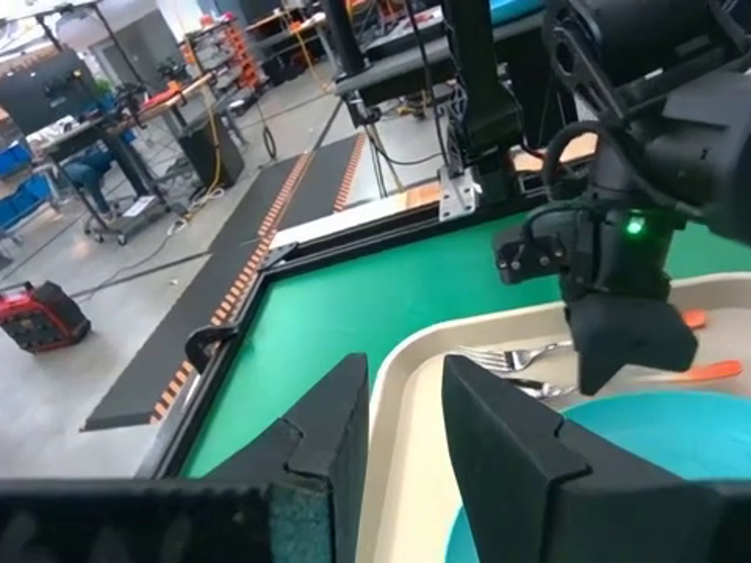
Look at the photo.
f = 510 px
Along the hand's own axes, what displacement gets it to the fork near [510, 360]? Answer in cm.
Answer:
13.7 centimetres right, 18.5 centimetres down and 35.3 centimetres forward
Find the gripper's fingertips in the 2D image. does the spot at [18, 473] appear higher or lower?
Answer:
lower
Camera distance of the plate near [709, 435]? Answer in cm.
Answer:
34.6 centimetres
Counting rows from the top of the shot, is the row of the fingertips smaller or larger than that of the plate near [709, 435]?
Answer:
smaller
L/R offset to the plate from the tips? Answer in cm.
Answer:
22.9 centimetres right
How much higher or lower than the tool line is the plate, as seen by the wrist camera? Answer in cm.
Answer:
15.9 centimetres down
